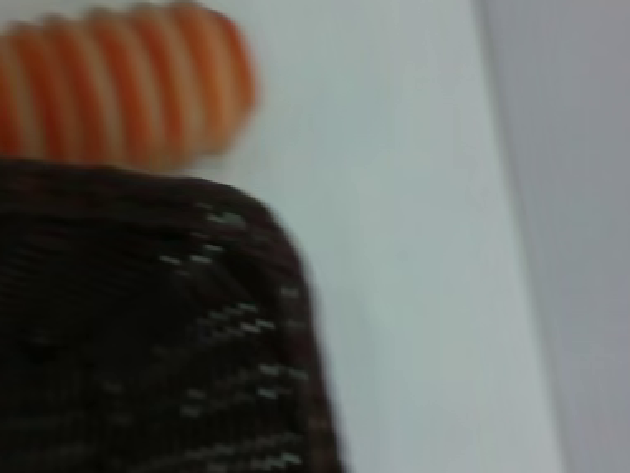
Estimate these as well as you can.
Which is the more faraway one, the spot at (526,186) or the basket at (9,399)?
the spot at (526,186)
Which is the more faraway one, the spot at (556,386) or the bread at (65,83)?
the spot at (556,386)
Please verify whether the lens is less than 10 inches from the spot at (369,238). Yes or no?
no
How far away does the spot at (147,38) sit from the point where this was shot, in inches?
14.6 inches
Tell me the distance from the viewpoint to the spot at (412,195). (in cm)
47.0 centimeters
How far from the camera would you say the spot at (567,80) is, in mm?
479 millimeters
